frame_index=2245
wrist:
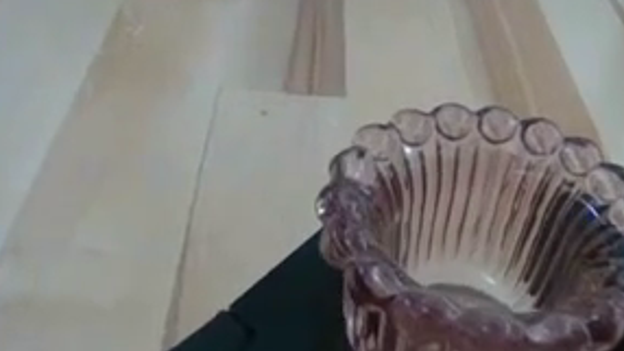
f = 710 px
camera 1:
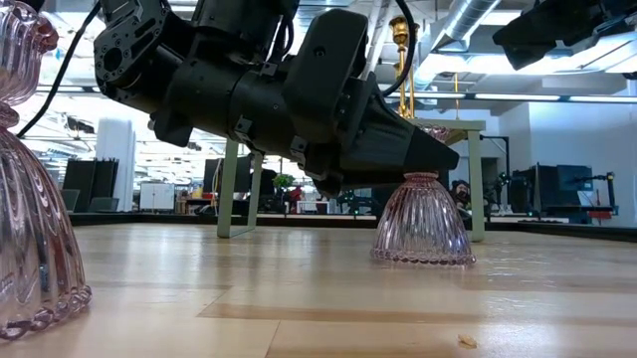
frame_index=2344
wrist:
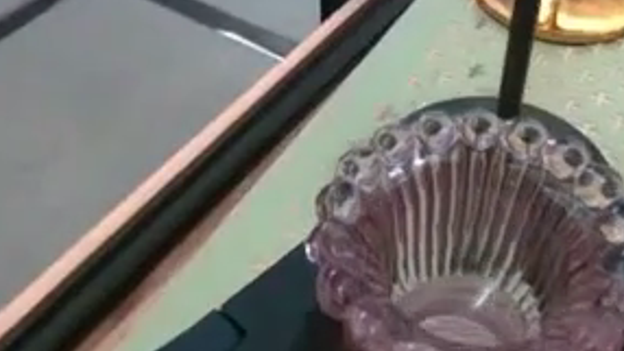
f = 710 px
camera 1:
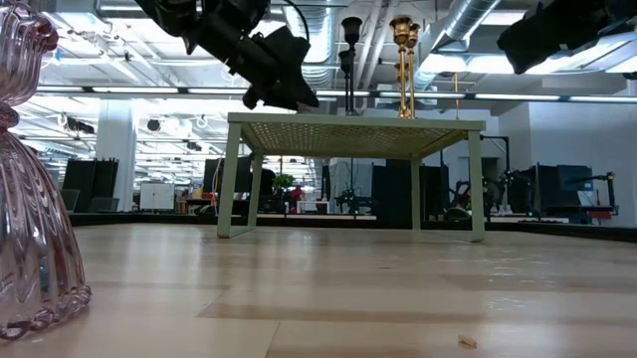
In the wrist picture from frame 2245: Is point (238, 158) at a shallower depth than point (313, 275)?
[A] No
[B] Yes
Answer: [A] No
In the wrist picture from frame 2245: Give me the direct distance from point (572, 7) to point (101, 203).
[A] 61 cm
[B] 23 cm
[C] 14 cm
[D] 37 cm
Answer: [B] 23 cm
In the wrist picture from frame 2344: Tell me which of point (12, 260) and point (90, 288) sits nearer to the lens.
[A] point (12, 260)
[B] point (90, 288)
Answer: [B] point (90, 288)
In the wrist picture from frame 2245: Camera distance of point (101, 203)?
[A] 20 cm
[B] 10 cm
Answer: [A] 20 cm
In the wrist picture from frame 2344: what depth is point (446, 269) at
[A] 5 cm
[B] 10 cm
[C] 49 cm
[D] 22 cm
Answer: [B] 10 cm
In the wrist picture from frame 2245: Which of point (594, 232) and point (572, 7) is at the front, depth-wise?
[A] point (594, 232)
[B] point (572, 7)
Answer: [A] point (594, 232)
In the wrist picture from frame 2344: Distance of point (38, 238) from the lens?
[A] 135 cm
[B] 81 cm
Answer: [A] 135 cm
